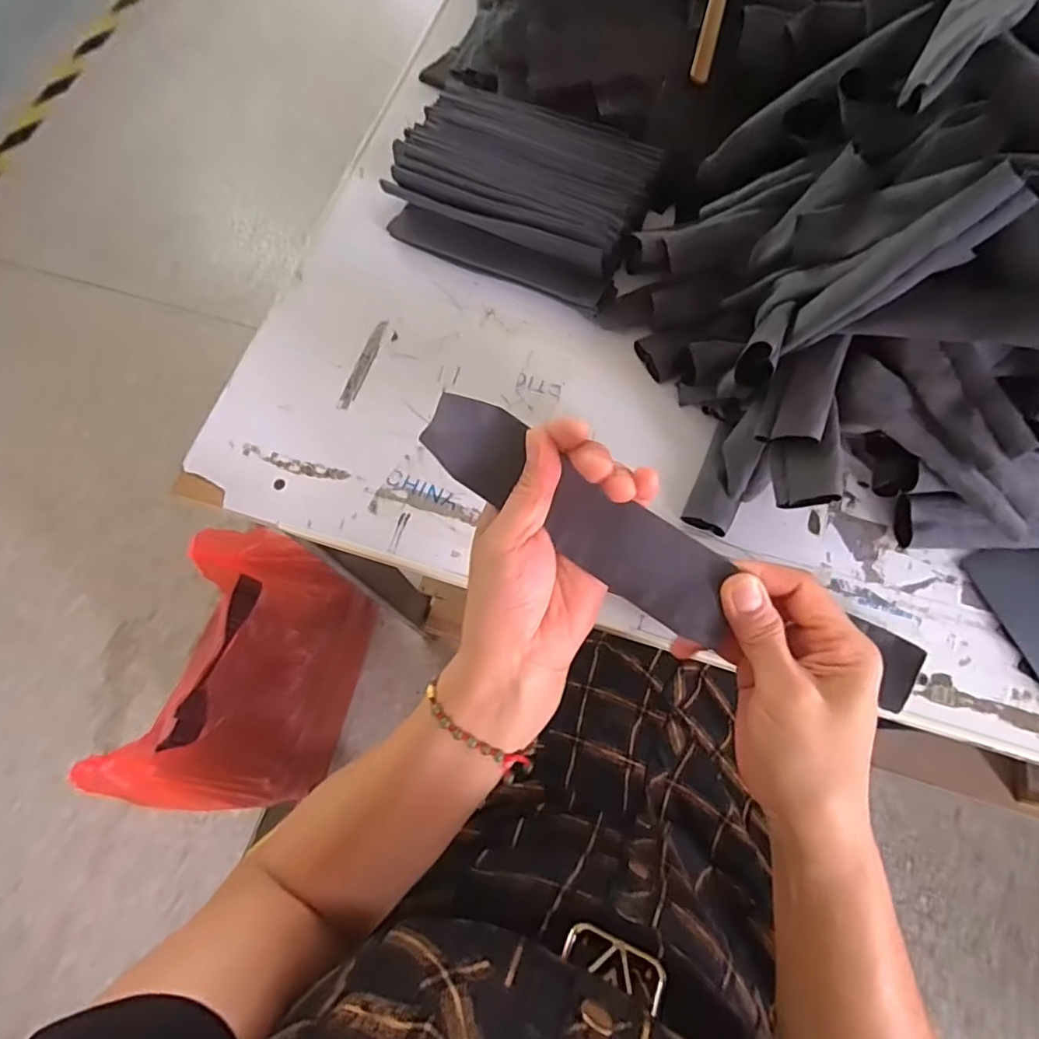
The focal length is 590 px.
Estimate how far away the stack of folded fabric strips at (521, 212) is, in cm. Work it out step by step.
Endpoints: (393, 143), (632, 232)
True size: about 20.4 cm
Size in the image = sqrt((632 - 393)^2 + (232 - 143)^2) = 255 px
Distance from the camera = focal length * true size / size in the image = 590 * 20.4 / 255 = 47.2 cm
